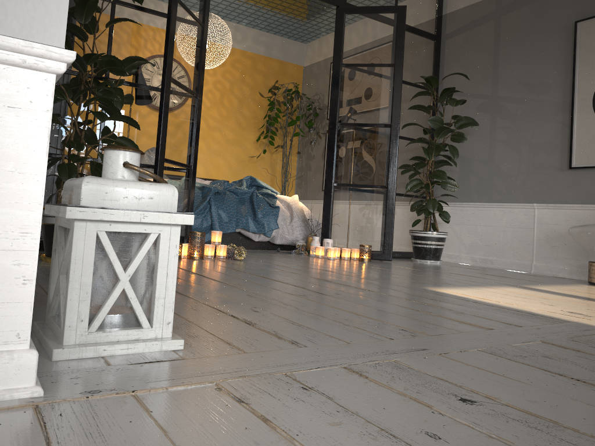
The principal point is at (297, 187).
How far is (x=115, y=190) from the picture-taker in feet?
3.82

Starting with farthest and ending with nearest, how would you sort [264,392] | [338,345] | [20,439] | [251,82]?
[251,82] > [338,345] > [264,392] > [20,439]

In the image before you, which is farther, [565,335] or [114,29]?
[114,29]

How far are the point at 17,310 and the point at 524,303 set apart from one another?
2246 mm

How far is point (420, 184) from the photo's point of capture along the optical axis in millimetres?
4597

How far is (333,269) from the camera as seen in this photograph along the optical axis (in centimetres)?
352

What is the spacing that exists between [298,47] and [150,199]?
270 inches

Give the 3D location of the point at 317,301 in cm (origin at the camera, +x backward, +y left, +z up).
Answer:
(-210, -8, -46)

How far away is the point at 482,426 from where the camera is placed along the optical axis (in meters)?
0.87

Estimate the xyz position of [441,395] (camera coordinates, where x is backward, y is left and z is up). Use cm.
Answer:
(-102, -29, -41)

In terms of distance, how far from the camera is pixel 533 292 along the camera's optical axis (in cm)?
295

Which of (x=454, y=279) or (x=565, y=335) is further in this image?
(x=454, y=279)

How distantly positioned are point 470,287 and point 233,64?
5.11 meters

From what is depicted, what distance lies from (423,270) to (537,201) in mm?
1320

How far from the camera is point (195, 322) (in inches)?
60.6

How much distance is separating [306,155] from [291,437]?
6801mm

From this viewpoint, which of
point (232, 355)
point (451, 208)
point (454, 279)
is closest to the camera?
point (232, 355)

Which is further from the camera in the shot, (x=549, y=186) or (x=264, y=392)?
(x=549, y=186)

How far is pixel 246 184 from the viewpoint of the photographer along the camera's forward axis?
5.34m

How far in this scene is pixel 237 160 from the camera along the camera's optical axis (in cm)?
715

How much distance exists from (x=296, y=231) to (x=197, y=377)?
3.87m

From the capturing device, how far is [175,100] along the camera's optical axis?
3.58m

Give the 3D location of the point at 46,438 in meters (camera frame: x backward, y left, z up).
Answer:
(-0.72, 0.35, -0.35)
